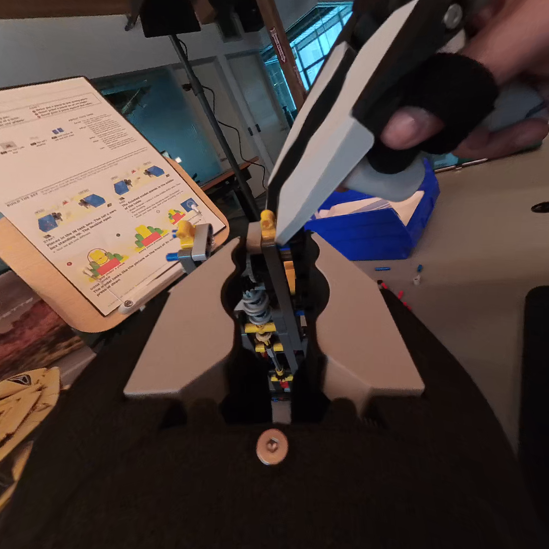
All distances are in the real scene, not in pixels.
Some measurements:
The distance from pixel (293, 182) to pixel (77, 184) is 0.519 meters.
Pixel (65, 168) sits 0.475 meters from the camera.
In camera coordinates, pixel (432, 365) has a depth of 0.070 meters.
